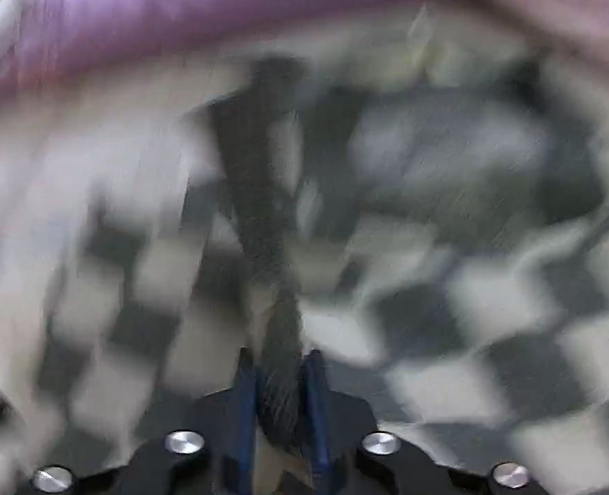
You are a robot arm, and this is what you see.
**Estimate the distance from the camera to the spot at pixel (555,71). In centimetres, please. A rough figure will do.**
about 29 cm

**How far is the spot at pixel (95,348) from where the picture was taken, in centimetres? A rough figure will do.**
about 23 cm

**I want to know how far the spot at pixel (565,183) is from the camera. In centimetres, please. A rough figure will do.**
about 21 cm

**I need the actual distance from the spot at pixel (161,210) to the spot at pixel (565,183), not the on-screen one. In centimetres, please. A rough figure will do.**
about 26 cm

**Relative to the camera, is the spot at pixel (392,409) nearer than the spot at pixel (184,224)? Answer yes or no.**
yes

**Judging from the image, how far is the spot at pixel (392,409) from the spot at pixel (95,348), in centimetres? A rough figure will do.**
about 18 cm

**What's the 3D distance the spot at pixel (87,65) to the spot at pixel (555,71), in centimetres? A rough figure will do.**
about 52 cm

